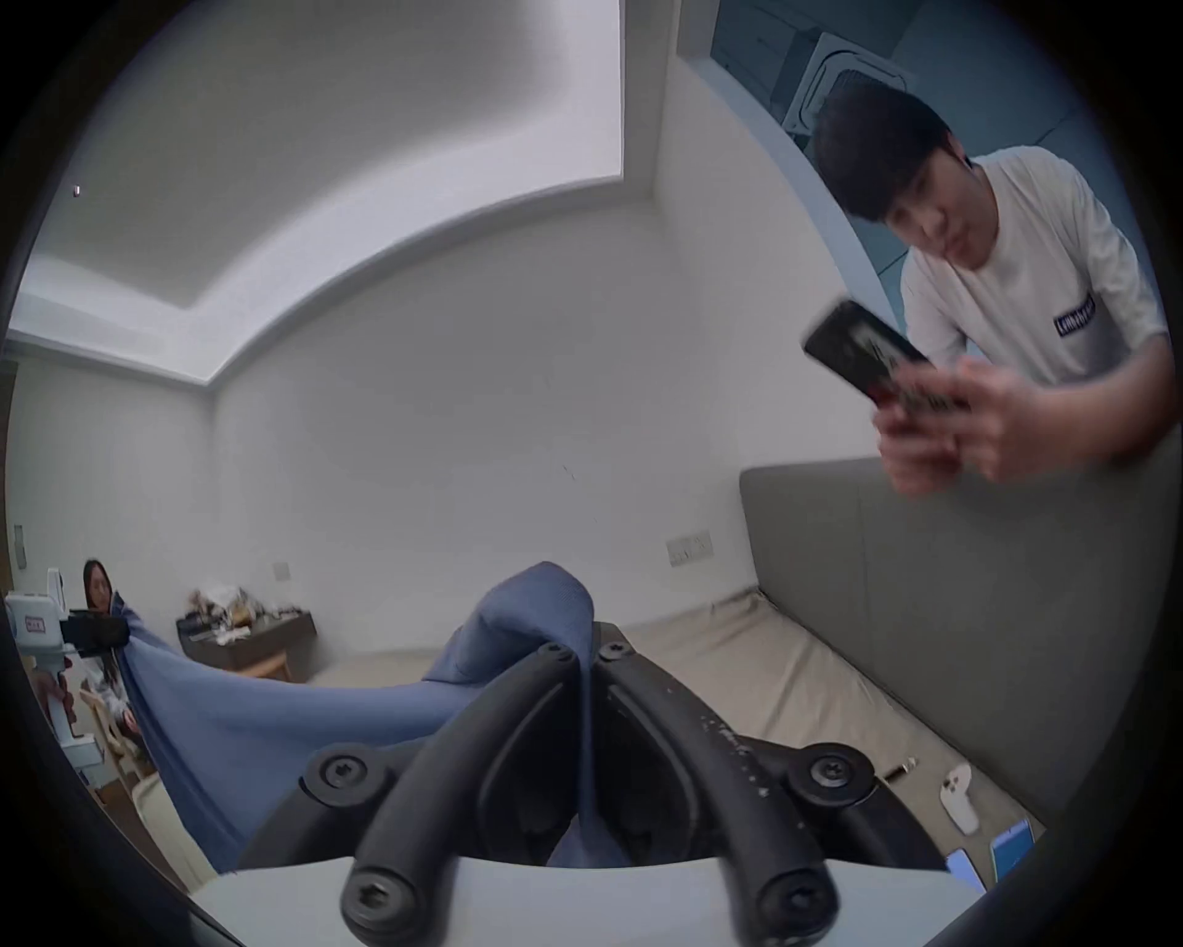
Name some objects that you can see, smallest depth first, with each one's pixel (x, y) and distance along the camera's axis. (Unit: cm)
- beige bed sheet: [764, 674]; 74.5 cm
- beige bed sheet: [381, 669]; 120.3 cm
- white wall socket: [699, 546]; 131.7 cm

